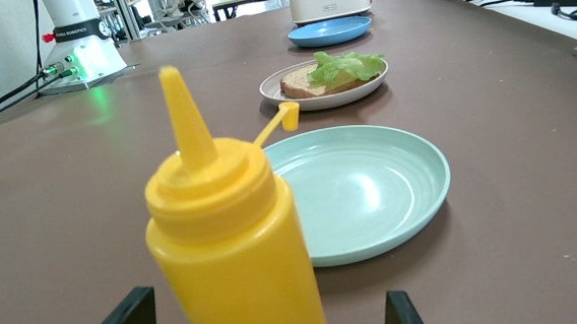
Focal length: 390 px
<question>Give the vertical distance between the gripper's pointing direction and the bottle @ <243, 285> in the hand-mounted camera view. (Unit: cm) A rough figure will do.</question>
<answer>up by 3</answer>
